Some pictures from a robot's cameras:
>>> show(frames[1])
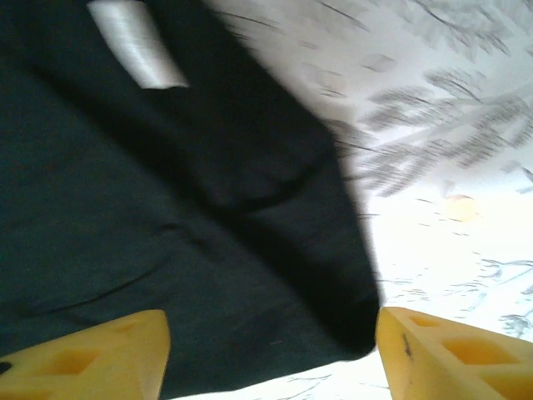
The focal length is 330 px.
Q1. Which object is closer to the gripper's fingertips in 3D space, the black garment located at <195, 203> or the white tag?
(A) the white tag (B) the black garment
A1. B

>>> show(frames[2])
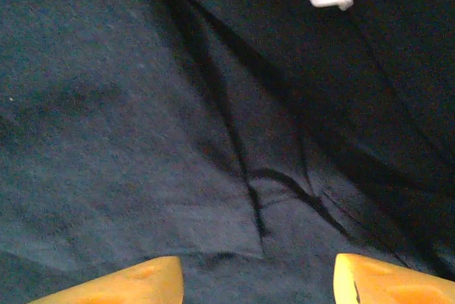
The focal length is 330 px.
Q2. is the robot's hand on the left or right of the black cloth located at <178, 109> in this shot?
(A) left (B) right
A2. B

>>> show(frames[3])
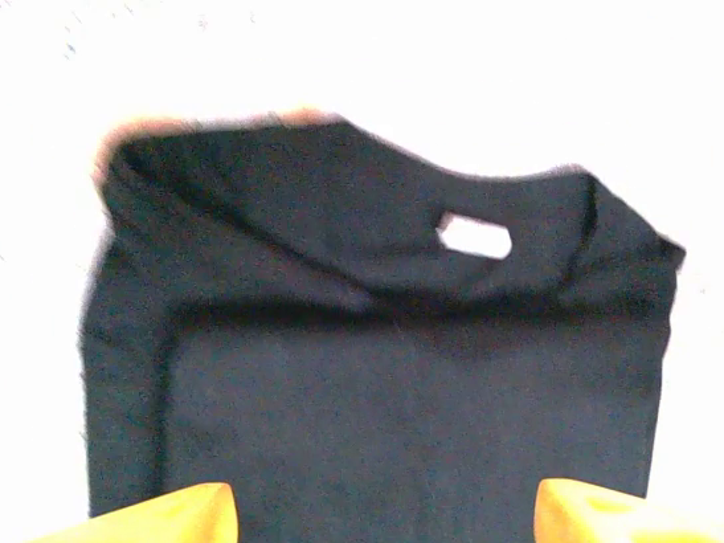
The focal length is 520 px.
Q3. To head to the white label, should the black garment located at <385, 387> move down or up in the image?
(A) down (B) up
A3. B

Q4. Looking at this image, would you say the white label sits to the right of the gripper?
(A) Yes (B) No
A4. A

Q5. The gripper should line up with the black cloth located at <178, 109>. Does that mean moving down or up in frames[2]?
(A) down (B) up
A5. B

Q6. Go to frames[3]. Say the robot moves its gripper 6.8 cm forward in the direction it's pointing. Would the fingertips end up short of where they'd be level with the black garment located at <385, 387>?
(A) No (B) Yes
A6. B

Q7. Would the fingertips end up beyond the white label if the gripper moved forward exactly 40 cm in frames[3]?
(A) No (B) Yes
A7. B

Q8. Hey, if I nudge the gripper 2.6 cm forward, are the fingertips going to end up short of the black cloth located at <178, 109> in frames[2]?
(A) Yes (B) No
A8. A

